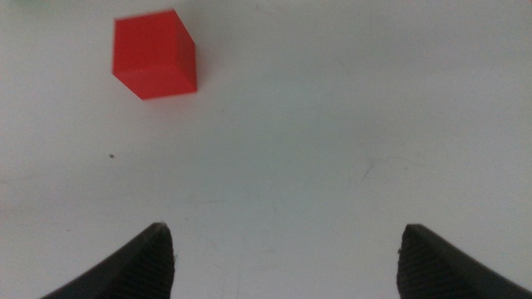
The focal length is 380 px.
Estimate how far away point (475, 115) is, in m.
0.295
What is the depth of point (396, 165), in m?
0.293
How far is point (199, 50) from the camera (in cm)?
34.2
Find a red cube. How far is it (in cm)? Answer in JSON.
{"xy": [154, 53], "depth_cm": 28.8}
